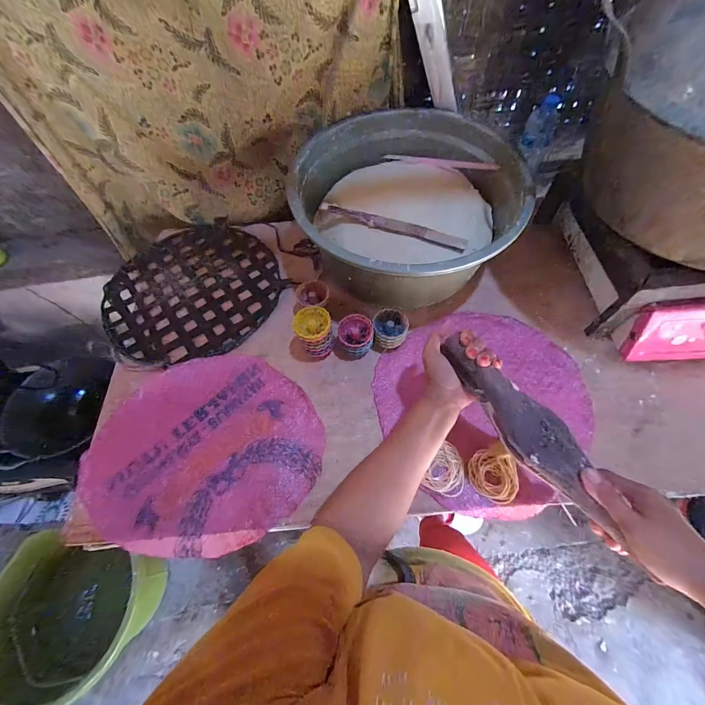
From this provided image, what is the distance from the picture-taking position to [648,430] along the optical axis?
0.493 metres

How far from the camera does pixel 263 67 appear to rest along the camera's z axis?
1.782 feet

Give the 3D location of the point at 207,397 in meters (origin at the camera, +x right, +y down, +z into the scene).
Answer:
(-0.252, 0.078, 0.537)

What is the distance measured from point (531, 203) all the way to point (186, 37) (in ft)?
2.043

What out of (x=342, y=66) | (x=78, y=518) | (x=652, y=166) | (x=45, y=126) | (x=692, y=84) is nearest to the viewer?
(x=692, y=84)

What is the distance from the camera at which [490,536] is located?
3.973 ft

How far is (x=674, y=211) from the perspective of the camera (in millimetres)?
387

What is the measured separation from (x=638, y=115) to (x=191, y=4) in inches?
25.35

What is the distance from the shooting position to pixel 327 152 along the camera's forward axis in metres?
0.622

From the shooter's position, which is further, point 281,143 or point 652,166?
point 281,143

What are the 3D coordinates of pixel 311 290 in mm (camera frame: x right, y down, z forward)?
(-76, -115, 579)

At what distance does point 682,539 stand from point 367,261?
448 mm

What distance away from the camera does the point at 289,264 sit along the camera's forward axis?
2.302 ft

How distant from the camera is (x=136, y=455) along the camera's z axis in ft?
1.615

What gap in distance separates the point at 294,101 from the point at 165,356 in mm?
536

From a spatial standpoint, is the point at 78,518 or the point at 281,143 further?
the point at 281,143

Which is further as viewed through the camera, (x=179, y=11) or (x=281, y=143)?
(x=281, y=143)

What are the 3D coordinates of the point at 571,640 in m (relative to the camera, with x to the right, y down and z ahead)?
(0.758, 0.995, 1.069)

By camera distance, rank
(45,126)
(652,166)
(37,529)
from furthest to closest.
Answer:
(37,529), (45,126), (652,166)

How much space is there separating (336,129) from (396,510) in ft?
2.223

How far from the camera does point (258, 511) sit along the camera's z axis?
0.458 m

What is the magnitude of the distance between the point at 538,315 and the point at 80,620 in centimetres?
194.7

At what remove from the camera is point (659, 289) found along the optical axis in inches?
18.07
